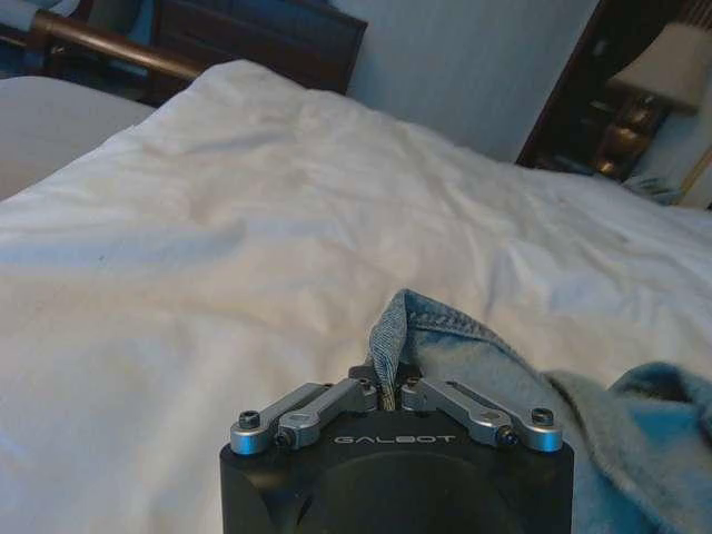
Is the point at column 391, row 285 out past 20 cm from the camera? Yes.
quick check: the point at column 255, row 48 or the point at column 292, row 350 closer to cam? The point at column 292, row 350.
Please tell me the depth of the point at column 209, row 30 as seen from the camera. Approximately 244 cm.
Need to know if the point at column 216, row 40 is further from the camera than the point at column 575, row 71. No.
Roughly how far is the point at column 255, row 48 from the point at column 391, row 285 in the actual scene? Approximately 253 cm.
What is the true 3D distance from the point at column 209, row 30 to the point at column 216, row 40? Approximately 6 cm.
